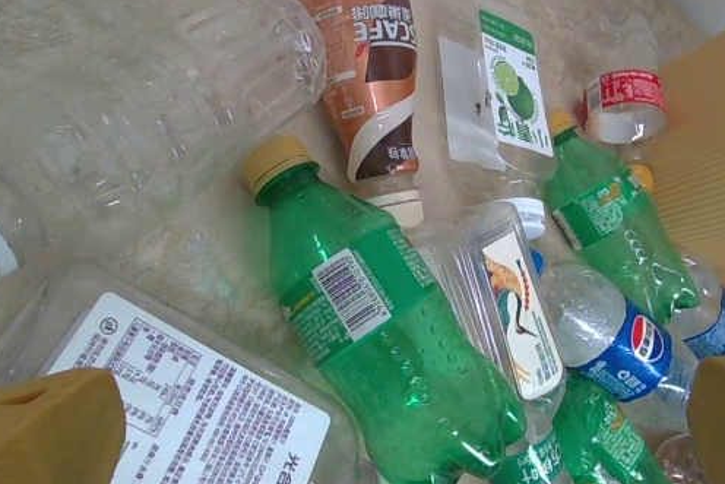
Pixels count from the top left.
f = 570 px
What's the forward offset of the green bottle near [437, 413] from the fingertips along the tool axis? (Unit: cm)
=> 8.0 cm.
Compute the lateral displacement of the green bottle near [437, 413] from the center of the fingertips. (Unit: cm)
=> 1.4 cm to the right.
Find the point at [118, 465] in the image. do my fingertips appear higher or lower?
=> Higher.
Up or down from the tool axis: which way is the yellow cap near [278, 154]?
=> Down.
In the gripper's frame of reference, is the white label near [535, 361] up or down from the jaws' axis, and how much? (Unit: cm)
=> 11.9 cm down.
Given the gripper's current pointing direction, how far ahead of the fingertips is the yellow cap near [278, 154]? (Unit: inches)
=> 6.2 in.
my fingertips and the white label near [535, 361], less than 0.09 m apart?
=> No.
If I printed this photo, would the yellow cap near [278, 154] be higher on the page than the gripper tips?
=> Yes.
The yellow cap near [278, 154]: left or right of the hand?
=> Left.
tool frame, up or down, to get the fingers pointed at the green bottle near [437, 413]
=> Down.
